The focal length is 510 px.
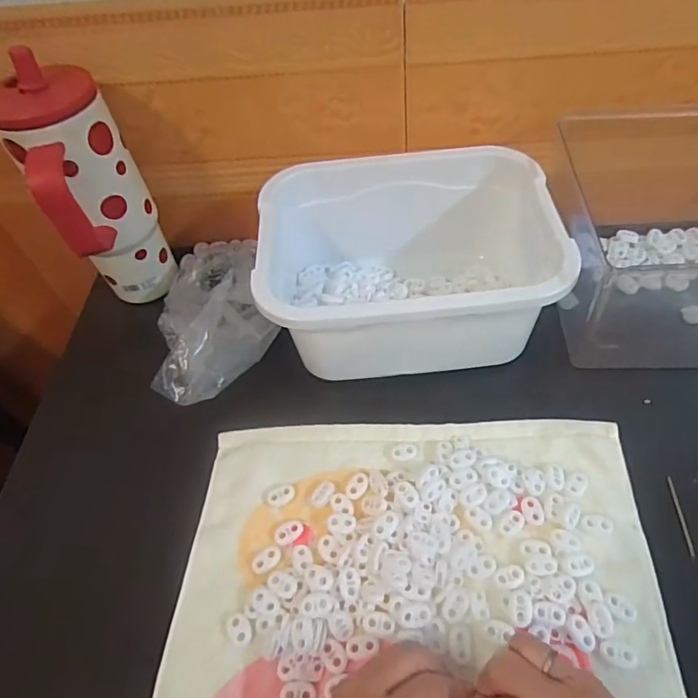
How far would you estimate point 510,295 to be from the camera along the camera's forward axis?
0.38 m

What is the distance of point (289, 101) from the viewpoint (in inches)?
18.90

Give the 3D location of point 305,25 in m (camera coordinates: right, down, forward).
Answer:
(-0.035, -0.264, 0.413)

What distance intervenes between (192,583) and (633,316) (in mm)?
454

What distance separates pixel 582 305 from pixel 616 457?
16.1cm

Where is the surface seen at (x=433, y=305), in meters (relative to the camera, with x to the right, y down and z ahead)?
(0.067, -0.035, 0.395)

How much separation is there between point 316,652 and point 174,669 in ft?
0.32

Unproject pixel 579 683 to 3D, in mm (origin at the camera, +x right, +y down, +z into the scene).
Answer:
(130, 188, 284)

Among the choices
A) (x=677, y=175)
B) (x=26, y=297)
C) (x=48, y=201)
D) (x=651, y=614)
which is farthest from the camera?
(x=26, y=297)

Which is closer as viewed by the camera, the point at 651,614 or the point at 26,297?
the point at 651,614

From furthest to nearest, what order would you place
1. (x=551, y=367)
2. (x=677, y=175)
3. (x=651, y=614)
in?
(x=677, y=175), (x=551, y=367), (x=651, y=614)

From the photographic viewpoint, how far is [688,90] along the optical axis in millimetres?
437

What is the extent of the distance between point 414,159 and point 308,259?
5.72 inches

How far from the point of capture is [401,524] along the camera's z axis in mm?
378

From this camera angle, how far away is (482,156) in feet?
1.52

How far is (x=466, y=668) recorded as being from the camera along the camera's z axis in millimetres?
329

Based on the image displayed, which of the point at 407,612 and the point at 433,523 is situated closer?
the point at 407,612

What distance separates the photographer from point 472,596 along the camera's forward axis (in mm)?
354

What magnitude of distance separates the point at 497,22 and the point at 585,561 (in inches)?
16.92

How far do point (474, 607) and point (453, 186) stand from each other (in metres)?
0.36

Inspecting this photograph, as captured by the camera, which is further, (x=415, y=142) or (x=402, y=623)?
(x=415, y=142)

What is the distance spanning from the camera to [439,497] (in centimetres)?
38.8

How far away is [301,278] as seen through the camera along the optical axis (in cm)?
51.6
